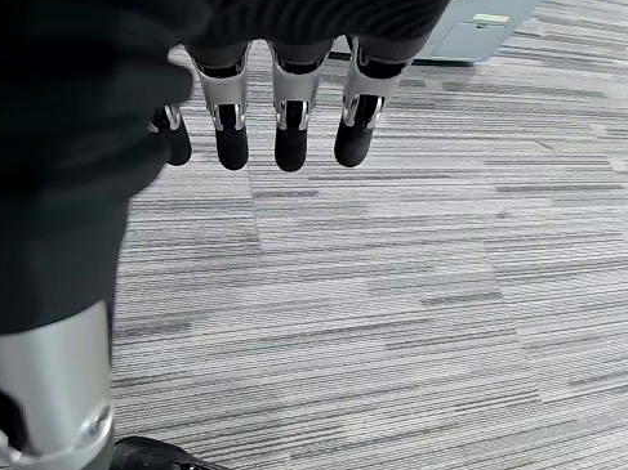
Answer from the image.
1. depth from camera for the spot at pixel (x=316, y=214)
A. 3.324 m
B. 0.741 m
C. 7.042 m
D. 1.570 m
B
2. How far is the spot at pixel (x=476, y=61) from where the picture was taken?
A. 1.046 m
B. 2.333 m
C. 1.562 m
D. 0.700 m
A
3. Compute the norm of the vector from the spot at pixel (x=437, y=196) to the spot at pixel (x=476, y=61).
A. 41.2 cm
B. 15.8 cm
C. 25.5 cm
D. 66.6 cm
A
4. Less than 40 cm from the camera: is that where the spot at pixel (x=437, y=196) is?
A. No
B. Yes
A
